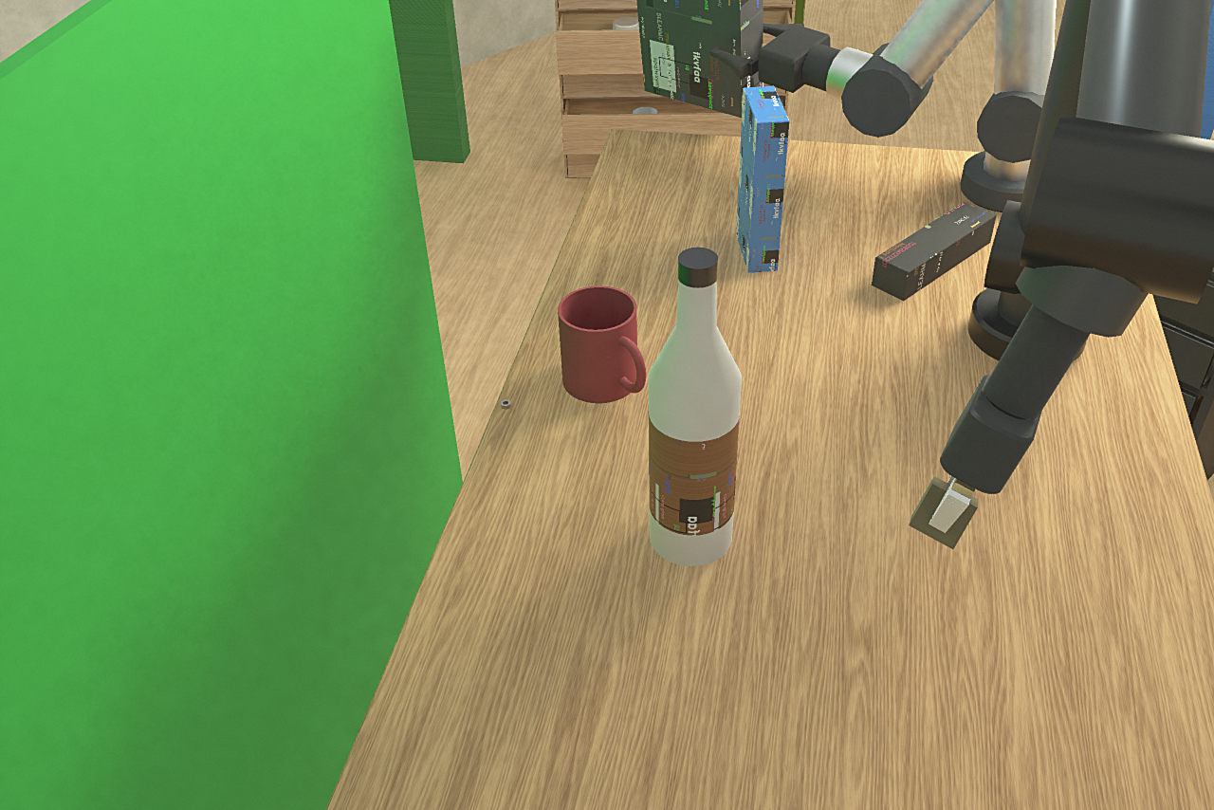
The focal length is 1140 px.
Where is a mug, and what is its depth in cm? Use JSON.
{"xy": [599, 352], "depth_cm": 115.0}
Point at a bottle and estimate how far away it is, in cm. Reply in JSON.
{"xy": [693, 425], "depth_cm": 90.9}
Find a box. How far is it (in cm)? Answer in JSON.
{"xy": [762, 177], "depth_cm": 129.1}
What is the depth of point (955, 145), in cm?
354.5
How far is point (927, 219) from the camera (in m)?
1.46
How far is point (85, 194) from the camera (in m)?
1.00
